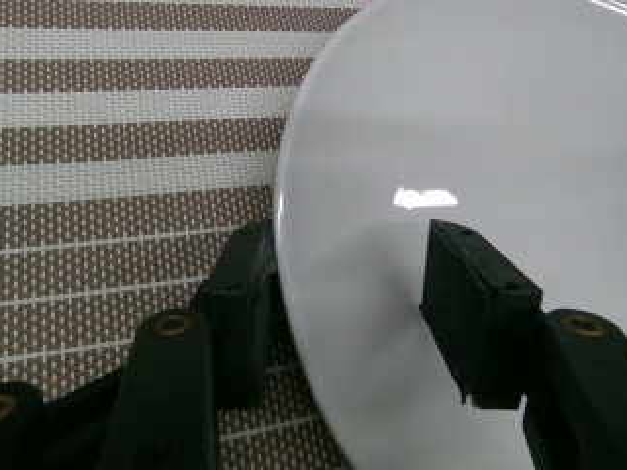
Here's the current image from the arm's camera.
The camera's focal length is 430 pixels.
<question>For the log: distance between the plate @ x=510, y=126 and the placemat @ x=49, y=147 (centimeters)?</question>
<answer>Looks like 14.0cm.</answer>
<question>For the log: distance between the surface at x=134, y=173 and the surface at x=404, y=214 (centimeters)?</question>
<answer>Looks like 7.3cm.</answer>
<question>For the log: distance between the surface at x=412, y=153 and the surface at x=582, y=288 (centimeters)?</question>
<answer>Looks like 6.5cm.</answer>
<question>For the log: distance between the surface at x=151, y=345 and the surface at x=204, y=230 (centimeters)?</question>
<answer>Looks like 5.3cm.</answer>
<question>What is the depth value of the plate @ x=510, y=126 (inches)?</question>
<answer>About 5.6in from the camera.</answer>
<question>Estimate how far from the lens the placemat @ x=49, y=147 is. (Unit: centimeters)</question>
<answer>It's roughly 11.2cm from the lens.</answer>
